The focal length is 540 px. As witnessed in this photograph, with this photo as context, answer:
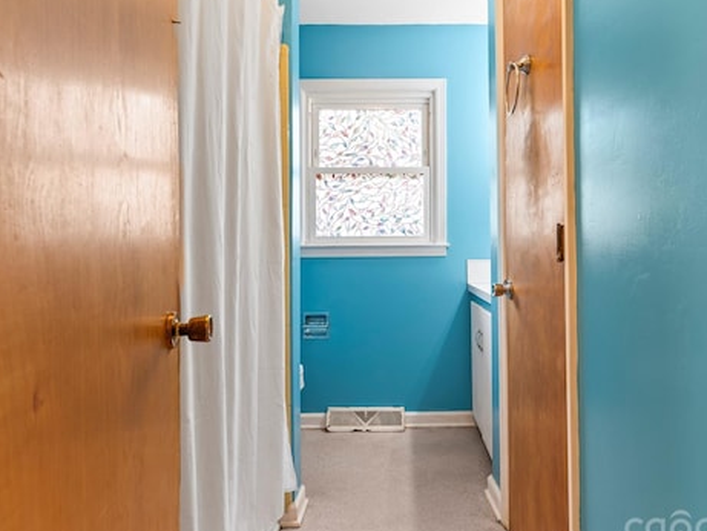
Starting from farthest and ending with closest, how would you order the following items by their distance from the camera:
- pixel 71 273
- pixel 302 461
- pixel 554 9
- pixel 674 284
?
pixel 302 461 > pixel 554 9 > pixel 674 284 > pixel 71 273

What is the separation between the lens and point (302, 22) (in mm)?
3123

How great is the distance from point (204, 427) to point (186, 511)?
7.1 inches

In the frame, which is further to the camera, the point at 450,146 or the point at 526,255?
the point at 450,146

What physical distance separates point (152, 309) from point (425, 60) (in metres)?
2.69

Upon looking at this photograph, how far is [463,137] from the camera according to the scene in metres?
3.12

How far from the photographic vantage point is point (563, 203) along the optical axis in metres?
1.20

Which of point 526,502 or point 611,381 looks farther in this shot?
point 526,502

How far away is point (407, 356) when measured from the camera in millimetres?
3173

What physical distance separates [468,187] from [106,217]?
2.64 m

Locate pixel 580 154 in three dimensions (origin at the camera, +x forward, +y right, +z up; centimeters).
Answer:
(113, 50, 24)

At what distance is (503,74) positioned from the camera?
191cm

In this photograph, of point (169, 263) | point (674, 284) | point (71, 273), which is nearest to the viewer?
point (71, 273)

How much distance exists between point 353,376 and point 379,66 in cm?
184

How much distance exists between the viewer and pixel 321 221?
128 inches

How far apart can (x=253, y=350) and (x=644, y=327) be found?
105 centimetres

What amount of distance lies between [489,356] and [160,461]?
1825mm

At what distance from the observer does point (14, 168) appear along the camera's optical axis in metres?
0.56

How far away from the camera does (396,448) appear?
2.80 metres

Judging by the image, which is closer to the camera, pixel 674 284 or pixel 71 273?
pixel 71 273

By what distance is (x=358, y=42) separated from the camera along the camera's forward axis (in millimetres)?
3162

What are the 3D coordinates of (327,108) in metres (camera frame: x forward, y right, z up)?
(3.24, -0.15, 0.95)

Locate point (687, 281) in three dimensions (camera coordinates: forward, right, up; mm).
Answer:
(748, 492, -24)
